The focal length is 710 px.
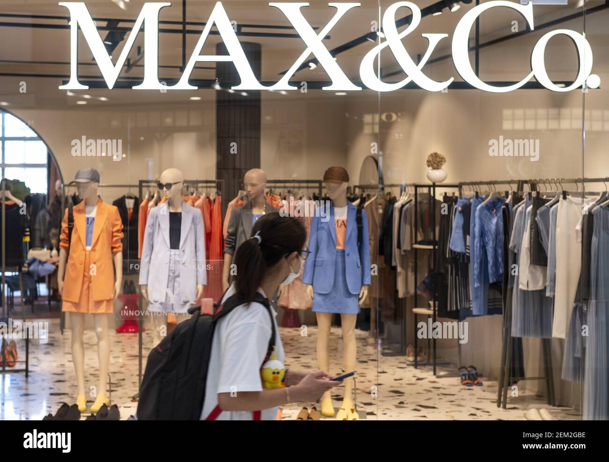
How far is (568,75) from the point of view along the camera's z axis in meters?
4.83

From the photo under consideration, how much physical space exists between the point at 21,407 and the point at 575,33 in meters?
4.37

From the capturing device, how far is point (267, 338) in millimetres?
2195

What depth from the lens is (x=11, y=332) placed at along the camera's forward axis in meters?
4.55

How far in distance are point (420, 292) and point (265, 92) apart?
1.69 metres

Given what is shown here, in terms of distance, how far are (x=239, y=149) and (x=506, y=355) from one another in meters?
2.26

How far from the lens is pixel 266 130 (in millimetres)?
4652

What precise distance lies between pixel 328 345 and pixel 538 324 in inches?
56.6

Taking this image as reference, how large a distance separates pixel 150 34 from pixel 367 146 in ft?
5.13

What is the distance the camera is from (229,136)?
4.62 meters

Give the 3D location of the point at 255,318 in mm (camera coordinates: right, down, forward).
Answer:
(-150, 265, 2164)

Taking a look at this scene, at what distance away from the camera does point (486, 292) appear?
4.93 metres

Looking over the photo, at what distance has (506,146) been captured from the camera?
15.8 ft

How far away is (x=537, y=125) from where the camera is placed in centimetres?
483

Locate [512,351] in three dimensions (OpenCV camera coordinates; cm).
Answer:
(141, 82, 485)

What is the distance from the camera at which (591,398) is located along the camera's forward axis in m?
4.58

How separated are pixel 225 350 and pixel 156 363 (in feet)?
0.77

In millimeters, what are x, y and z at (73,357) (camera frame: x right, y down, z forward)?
(-1485, 815, 4590)
